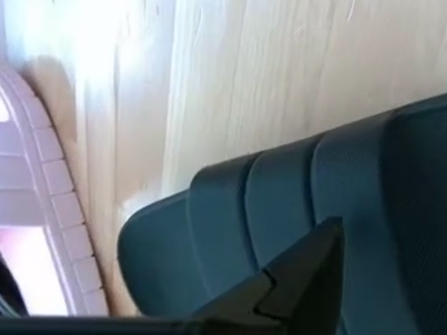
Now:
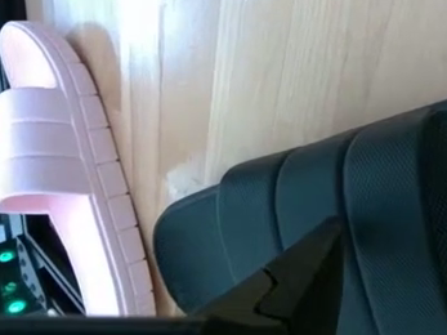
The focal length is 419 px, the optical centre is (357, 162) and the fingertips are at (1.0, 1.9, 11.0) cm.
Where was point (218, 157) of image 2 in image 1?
[173, 183]
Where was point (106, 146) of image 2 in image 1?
[61, 177]
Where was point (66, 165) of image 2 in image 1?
[19, 198]
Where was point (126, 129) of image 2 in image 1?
[82, 159]
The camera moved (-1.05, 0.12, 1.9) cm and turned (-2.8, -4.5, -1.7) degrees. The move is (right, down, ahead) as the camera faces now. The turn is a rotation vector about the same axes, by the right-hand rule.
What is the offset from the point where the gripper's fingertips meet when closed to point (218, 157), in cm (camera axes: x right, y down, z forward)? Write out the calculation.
Match in image 1: (173, 183)
Lens distortion: small
Without the rotation = (173, 183) rotated by (2.8, 4.5, 1.7) degrees = (211, 157)
Parallax in x = 211 - 218 = -7 px, too small to triangulate
Depth ~ 23.3 cm
Right of the camera = (x - centre x) * depth / focal length = (218 - 357) * 23.3 / 419 = -7.7 cm
Down from the camera = (y - centre y) * depth / focal length = (157 - 162) * 23.3 / 419 = -0.3 cm
From the fingertips = (right, down, depth) - fingertips = (-7.7, -0.3, 23.3) - (1.0, 1.9, 11.0) = (-8.7, -2.2, 12.3) cm
Between the fingers? no
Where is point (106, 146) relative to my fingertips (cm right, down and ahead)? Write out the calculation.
Match in image 1: (61, 177)
Lens distortion: small
Without the rotation = (61, 177) rotated by (2.8, 4.5, 1.7) degrees = (108, 148)
Parallax in x = 108 - 106 = 2 px, too small to triangulate
Depth ~ 29.5 cm
Right of the camera = (x - centre x) * depth / focal length = (106 - 357) * 29.5 / 419 = -17.7 cm
Down from the camera = (y - centre y) * depth / focal length = (146 - 162) * 29.5 / 419 = -1.1 cm
From the fingertips = (right, down, depth) - fingertips = (-17.7, -1.1, 29.5) - (1.0, 1.9, 11.0) = (-18.7, -3.0, 18.5) cm
Between the fingers? no
